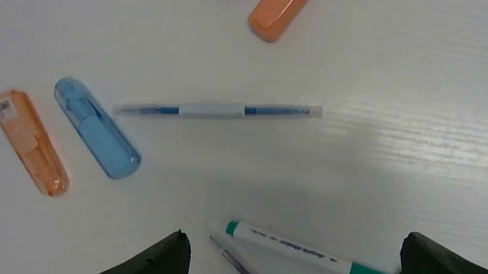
If my eyes are on the orange highlighter located at (12, 108) and I'm where the camera is, should I glance left or right to spot the blue highlighter located at (112, 151)?
Right.
From which side should air be blown at the orange highlighter located at (12, 108) to move it away from the photo's middle, left or right?
Right.
If the image were rotated by two quarter turns, would the blue highlighter located at (112, 151) sit on the left or right?
Right.
If y coordinates were measured upward from the bottom edge of the photo, which of the orange highlighter located at (12, 108) or the blue highlighter located at (112, 151) would have the smaller y?
The blue highlighter.
